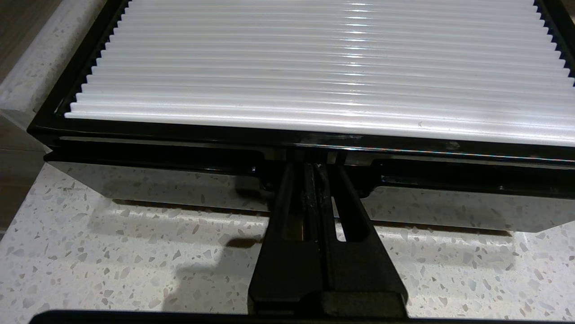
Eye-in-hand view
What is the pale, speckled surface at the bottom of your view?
A countertop
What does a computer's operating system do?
It manages the computer's hardware and lets other programs run on it.
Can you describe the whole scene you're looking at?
A white, ridged panel with a glossy black border fills the upper part of the view, above a speckled, light-coloured surface. My black gripper reaches in from the bottom, near the middle of the panel's front edge.
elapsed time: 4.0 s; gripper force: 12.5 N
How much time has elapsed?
4.0 s
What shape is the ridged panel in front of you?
Flat and rectangular
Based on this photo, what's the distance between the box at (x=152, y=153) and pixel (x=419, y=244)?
About 13.1 cm
